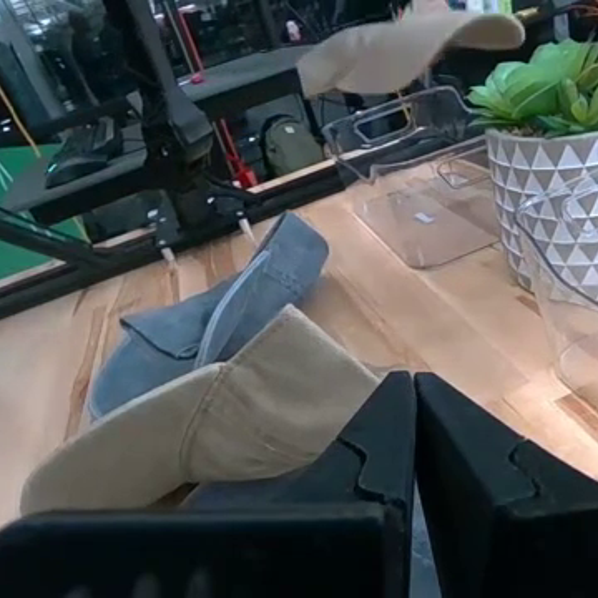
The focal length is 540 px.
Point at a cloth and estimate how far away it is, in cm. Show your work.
Location: (186, 334)
Opposite edges: (91, 392), (324, 242)
Apparent size = sqrt((324 - 91)^2 + (392 - 242)^2) = 277 px
True size ≈ 23.5 cm
Distance = focal length * true size / apparent size = 540 * 23.5 / 277 = 45.8 cm
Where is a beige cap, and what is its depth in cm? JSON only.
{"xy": [238, 422], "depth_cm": 25.1}
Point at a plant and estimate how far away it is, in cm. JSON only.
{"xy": [555, 97], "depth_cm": 34.8}
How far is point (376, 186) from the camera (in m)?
0.512
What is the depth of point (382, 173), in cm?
50.1
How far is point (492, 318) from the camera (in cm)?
41.2
